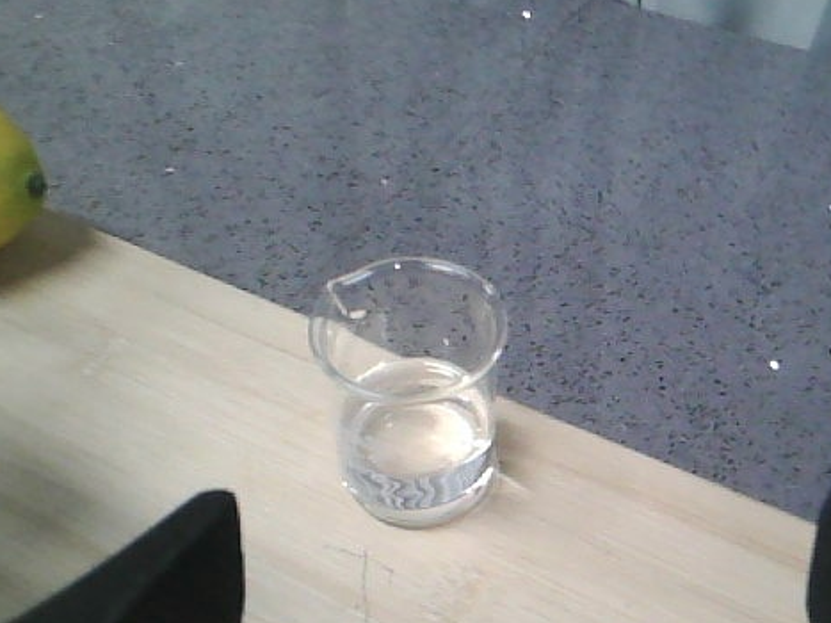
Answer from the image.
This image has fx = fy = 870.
left or right to line up w/ the lemon seen at (4, 169)?
Answer: Left
Along the direction of approach, how far does the lemon seen at (4, 169) lie ahead of the tips, in cm?
Answer: Approx. 18.3 cm
